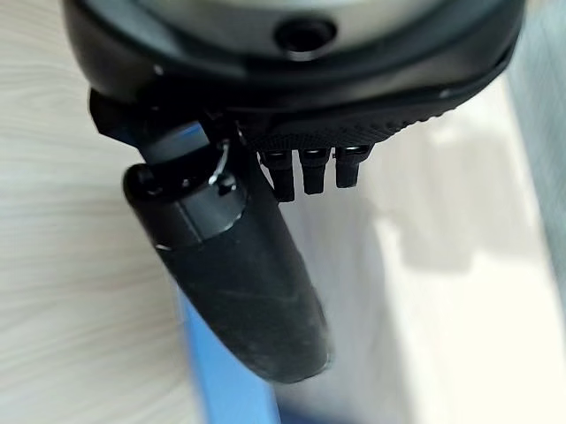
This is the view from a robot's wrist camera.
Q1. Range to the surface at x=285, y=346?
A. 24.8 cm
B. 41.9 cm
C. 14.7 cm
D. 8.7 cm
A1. D

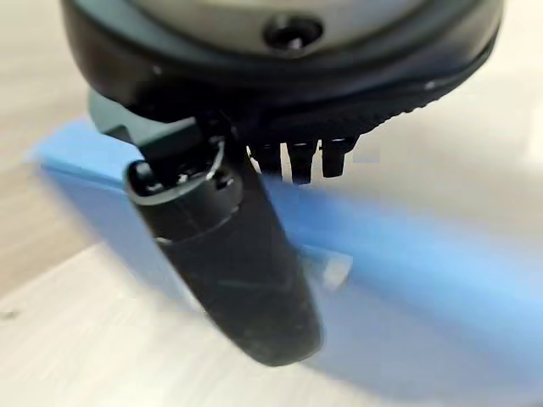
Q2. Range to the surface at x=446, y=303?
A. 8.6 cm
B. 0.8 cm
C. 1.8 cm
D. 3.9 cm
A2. A

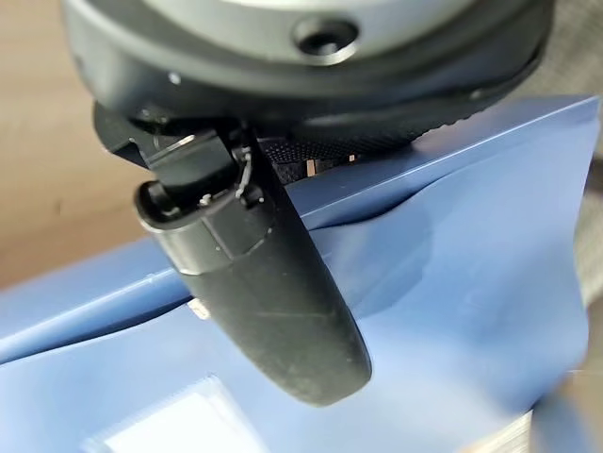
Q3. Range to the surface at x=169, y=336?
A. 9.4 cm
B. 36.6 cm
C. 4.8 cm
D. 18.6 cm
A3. A

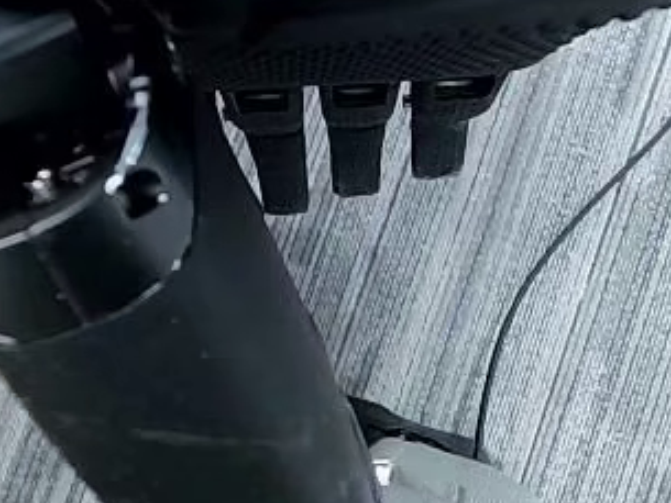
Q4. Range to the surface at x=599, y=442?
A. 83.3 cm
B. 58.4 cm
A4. B

